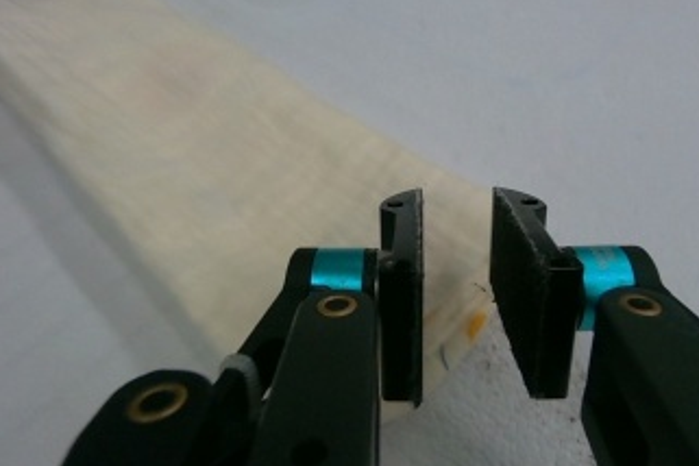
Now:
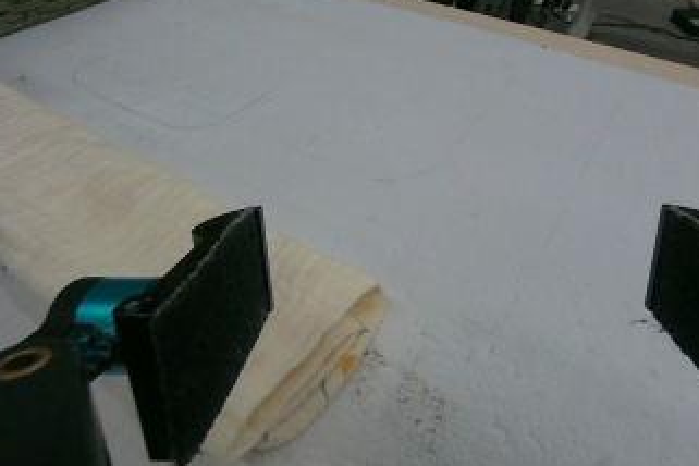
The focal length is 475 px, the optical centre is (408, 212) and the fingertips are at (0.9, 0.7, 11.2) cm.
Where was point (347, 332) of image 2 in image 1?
[479, 283]
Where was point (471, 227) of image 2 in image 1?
[638, 154]
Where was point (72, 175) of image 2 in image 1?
[132, 48]
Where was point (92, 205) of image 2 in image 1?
[153, 86]
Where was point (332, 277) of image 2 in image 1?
[462, 206]
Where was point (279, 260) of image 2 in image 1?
[389, 175]
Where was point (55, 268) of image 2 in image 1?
[106, 159]
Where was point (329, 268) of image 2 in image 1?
[458, 193]
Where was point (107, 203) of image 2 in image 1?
[170, 85]
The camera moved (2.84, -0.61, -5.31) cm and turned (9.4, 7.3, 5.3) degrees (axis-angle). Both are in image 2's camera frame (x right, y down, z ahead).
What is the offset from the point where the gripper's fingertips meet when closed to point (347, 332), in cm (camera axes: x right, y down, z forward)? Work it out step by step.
Match in image 1: (479, 283)
Lens distortion: small
With the camera's turn undone = (479, 283) rotated by (-9.4, -7.3, -5.3) degrees = (429, 360)
Disparity in x = 429 − 347 = 82 px
Pixels from centre = 429 − 408 = 21 px
Depth = (focal length × move right − pixels from centre × move ahead) / disparity = (475 × 2.84 − 21 × (-5.31)) / 82 = (1349 − (-111.51)) / 82 = 1460.51 / 82 = 17.8 cm
Right of the camera = (x − centre x) × depth / focal length = (347 − 408) × 17.8 / 475 = -2.3 cm
Down from the camera = (y − centre y) × depth / focal length = (332 − 212) × 17.8 / 475 = 4.5 cm
Offset = (right, down, depth) − fingertips = (-2.3, 4.5, 17.8) − (0.9, 0.7, 11.2) = (-3.2, 3.8, 6.6) cm
Is that point where the fingertips would close? no
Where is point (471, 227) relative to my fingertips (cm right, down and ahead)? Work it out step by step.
Match in image 1: (638, 154)
Lens distortion: small
With the camera's turn undone = (638, 154) rotated by (-9.4, -7.3, -5.3) degrees = (563, 216)
Disparity in x = 563 − 471 = 92 px
Pixels from centre = 563 − 408 = 155 px
Depth = (focal length × move right − pixels from centre × move ahead) / disparity = (475 × 2.84 − 155 × (-5.31)) / 92 = (1349 − (-823.05)) / 92 = 2172.05 / 92 = 23.6 cm
Right of the camera = (x − centre x) × depth / focal length = (471 − 408) × 23.6 / 475 = 3.1 cm
Down from the camera = (y − centre y) × depth / focal length = (227 − 212) × 23.6 / 475 = 0.7 cm
Offset = (right, down, depth) − fingertips = (3.1, 0.7, 23.6) − (0.9, 0.7, 11.2) = (2.2, 0.0, 12.4) cm
Is that point where the fingertips would close? no
